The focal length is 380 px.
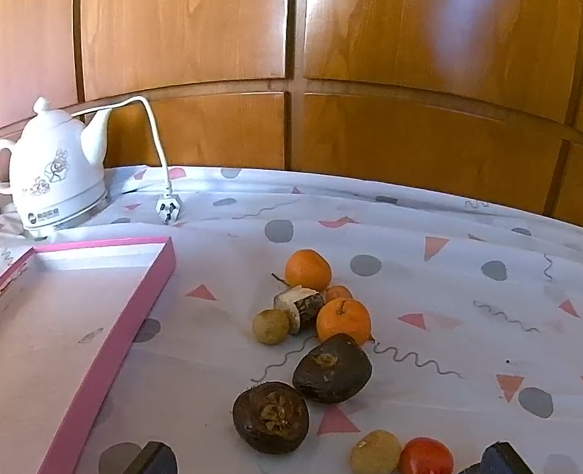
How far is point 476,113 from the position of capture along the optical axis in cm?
44.9

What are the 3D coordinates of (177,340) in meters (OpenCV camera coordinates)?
(-0.085, 0.073, 0.266)

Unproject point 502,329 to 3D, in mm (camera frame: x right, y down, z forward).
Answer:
(179, 72, 282)

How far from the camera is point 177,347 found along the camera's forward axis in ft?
0.850

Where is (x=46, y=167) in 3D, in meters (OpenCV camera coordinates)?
(-0.329, -0.115, 0.437)

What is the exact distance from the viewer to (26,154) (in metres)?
0.432

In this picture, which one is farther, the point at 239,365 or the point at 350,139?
the point at 350,139

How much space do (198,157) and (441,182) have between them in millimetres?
357

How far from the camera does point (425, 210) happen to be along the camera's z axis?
0.494 metres

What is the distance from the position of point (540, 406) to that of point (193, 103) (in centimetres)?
56.1

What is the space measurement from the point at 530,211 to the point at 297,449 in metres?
0.474

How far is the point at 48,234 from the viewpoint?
0.470 metres

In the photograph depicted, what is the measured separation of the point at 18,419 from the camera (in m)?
0.190

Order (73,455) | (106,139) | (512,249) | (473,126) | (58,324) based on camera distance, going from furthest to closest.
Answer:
1. (106,139)
2. (473,126)
3. (512,249)
4. (58,324)
5. (73,455)

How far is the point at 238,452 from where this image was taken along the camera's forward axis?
0.183 m

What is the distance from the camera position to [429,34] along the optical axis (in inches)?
16.51

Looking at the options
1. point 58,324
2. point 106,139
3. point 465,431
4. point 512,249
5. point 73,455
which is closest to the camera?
point 73,455

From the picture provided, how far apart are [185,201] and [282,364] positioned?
33.5 centimetres

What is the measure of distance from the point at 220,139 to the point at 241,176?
76 mm

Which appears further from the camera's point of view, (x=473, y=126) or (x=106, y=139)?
(x=106, y=139)

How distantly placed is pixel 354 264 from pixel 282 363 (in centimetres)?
14.5

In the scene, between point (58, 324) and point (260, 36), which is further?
point (260, 36)

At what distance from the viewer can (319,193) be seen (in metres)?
0.525
